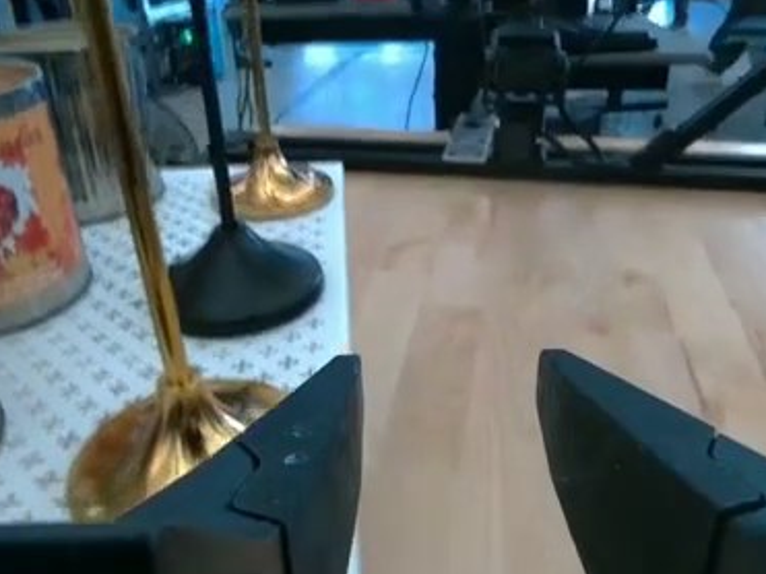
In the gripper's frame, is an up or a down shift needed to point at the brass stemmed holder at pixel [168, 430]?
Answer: To aim directly at the brass stemmed holder at pixel [168, 430], the end effector must shift, in its own frame, down.
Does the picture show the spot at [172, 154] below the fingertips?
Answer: No.
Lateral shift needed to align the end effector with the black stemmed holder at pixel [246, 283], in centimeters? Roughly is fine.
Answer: Compared with the fingertips, the black stemmed holder at pixel [246, 283] sits off to the side by 6 centimeters to the left.
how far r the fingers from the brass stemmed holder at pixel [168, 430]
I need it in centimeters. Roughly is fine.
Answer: Right now, the brass stemmed holder at pixel [168, 430] is 9 centimeters from the gripper tips.
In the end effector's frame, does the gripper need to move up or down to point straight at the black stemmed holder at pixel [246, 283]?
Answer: To aim directly at the black stemmed holder at pixel [246, 283], the end effector must shift, in its own frame, down.
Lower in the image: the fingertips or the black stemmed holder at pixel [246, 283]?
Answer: The fingertips are lower in the image.
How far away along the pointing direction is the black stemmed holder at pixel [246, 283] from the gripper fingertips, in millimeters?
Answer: For the fingertips to be even with the black stemmed holder at pixel [246, 283], the arm must advance 138 millimeters.
